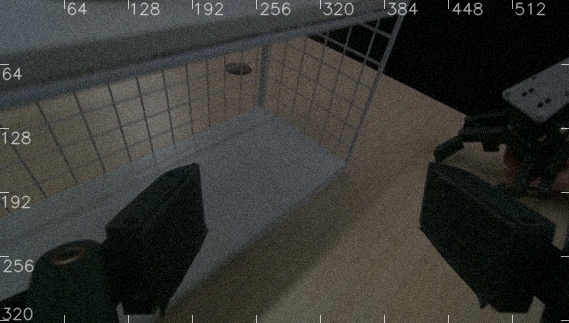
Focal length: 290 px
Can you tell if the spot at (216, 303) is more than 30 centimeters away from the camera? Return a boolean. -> False
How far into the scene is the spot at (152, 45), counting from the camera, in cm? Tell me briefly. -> Looks like 11.0 centimeters.
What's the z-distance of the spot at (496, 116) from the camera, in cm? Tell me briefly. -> Depth: 36.6 centimeters.
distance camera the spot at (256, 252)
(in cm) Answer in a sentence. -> Its depth is about 26.4 centimeters.
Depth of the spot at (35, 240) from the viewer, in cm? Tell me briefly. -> About 23.1 centimeters from the camera.
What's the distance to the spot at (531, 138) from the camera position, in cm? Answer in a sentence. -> The depth is 32.4 centimeters.
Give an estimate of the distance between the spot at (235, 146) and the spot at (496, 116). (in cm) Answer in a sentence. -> I get 32.9 centimeters.
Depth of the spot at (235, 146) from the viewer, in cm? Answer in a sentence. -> It's about 34.6 centimeters away.
